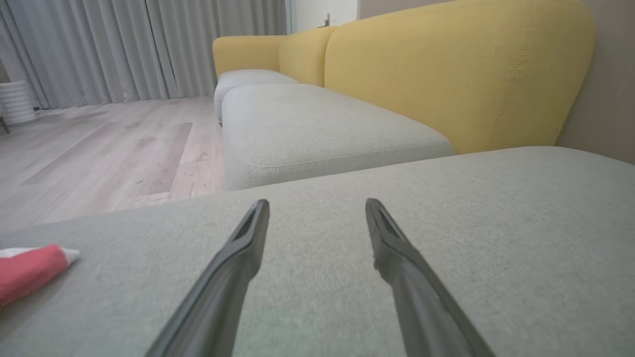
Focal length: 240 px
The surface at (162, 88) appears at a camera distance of 3.00 m.
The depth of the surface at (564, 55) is 0.51 m.
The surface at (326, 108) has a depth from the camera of 0.75 m.
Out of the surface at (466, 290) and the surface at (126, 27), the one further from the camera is the surface at (126, 27).
